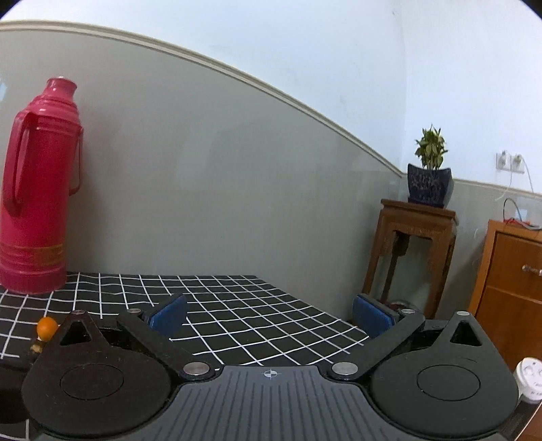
Work out how far point <286, 147> is from the camera's viewpoint. I need it in inches.
28 inches
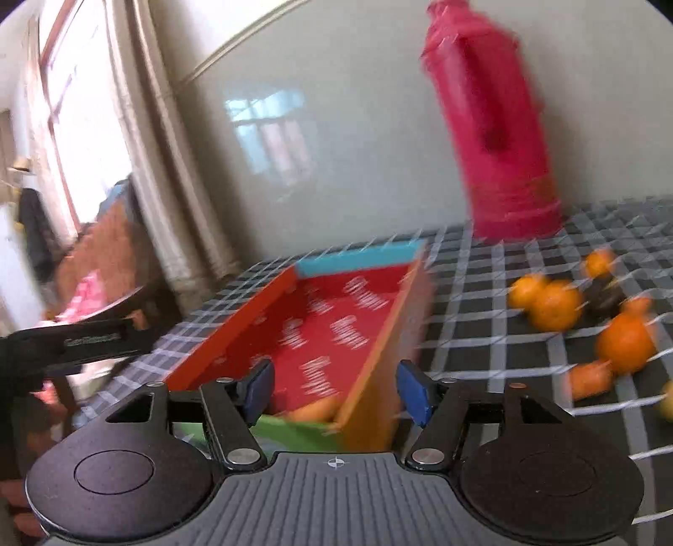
Work out how far point <207, 361> is from the camera's viewpoint. I need it in inches.
10 inches
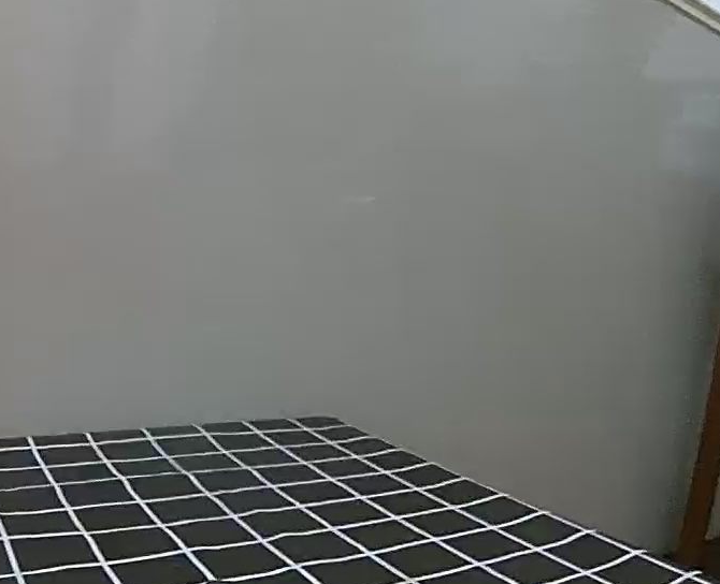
Work out how far point <240, 374> is from the camera's viewpoint. I need it in inches.
26 inches
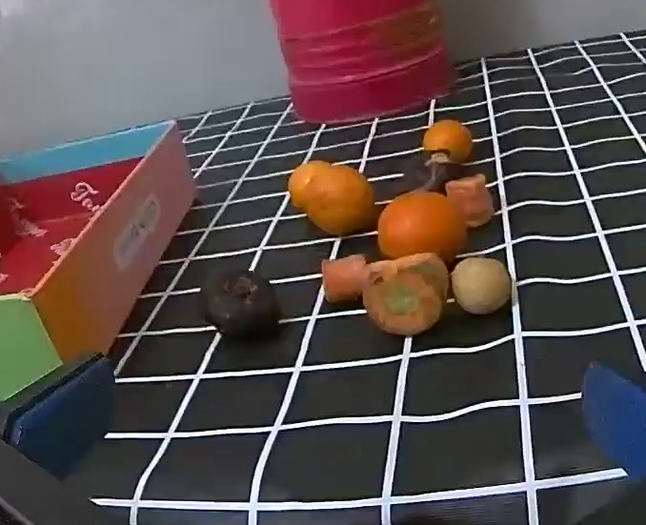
Work out how far point <476, 124> is from the camera's viewpoint. I need it in inches.
19 inches
